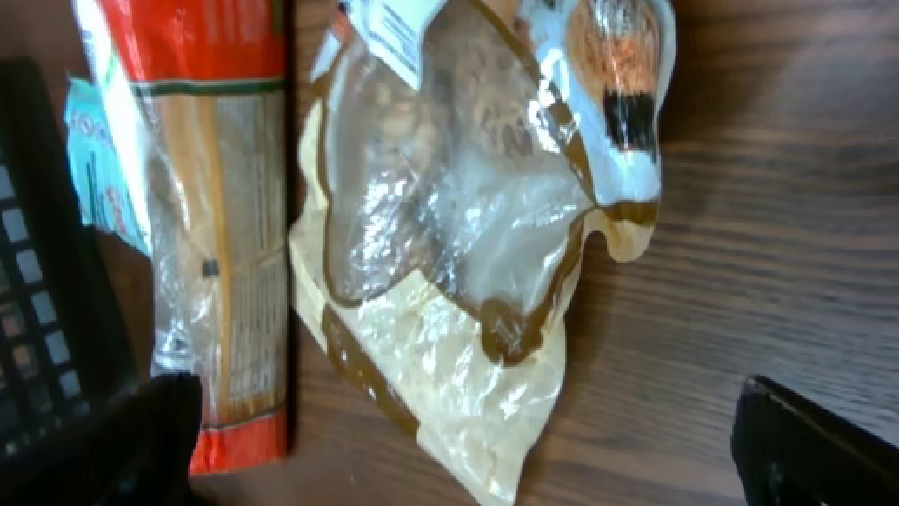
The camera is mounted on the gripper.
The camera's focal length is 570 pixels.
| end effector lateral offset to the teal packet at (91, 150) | left: 24.3 cm |
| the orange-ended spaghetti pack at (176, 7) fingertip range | 18.8 cm |
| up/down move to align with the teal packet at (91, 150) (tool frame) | down: 5.1 cm |
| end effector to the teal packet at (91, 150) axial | 27.0 cm |
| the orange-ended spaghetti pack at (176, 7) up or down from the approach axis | up |
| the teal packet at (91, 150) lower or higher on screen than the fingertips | higher |
